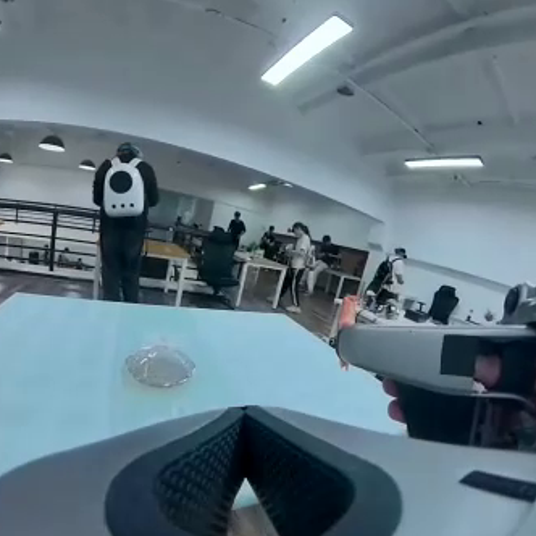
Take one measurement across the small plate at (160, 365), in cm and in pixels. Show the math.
Physical size: about 16.0 cm
Edge pixels: (126, 366), (194, 366)
Apparent size = 194 - 126 = 68 px
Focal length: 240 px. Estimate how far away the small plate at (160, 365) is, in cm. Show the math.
Distance from the camera = focal length * physical size / apparent size = 240 * 16.0 / 68 = 56.5 cm
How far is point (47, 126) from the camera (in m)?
2.31
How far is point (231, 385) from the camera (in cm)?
56.9
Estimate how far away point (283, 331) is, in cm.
97.3
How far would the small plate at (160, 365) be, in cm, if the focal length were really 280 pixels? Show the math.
Distance from the camera = focal length * physical size / apparent size = 280 * 16.0 / 68 = 65.9 cm
